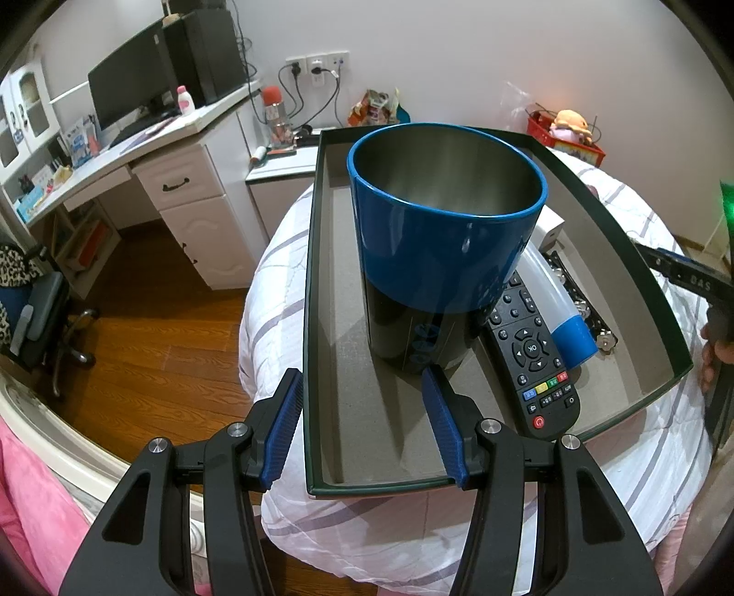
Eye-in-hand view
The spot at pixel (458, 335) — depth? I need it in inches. about 4.3 inches
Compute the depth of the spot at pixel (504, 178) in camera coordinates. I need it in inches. about 3.6 inches
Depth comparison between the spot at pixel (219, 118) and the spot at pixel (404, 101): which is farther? the spot at pixel (404, 101)
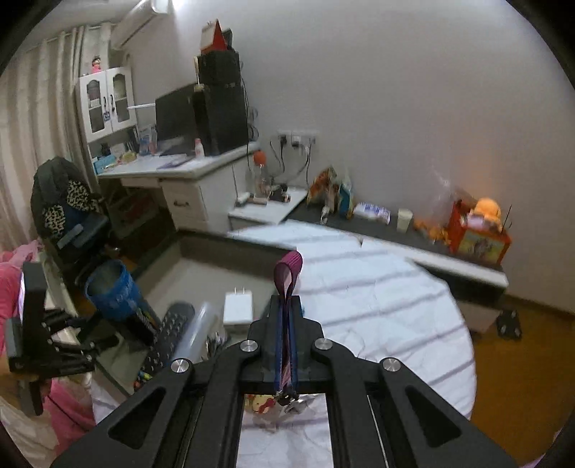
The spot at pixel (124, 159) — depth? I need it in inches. about 56.9 inches
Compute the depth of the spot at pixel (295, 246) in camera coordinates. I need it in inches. about 16.3 inches
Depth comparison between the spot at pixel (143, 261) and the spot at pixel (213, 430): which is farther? the spot at pixel (143, 261)
